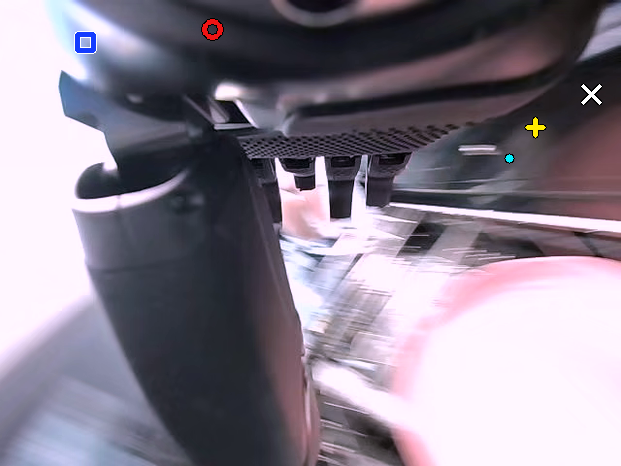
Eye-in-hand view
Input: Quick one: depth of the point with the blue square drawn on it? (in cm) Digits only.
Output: 4.2
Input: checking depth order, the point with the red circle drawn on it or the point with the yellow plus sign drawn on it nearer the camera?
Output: point with the red circle drawn on it
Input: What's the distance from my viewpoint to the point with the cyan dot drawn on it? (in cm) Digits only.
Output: 17.5
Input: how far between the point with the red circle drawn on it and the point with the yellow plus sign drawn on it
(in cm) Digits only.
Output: 17.4
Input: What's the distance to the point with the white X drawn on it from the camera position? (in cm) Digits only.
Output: 13.0
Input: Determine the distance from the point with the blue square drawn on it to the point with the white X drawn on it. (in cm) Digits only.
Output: 18.4
